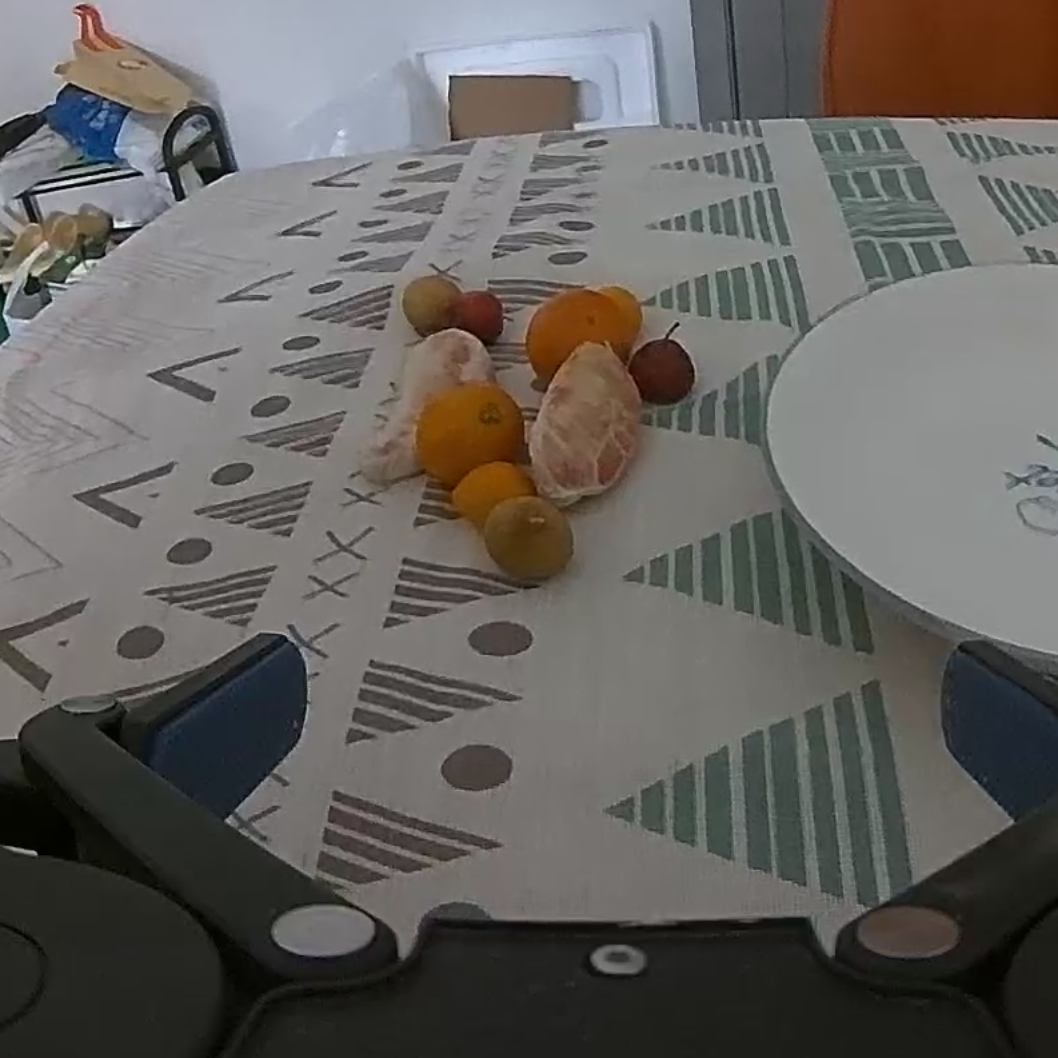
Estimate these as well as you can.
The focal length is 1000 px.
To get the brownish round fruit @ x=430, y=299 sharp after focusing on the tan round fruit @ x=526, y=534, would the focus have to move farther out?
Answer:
Yes
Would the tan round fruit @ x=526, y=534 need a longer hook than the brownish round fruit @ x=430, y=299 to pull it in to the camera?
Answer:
No
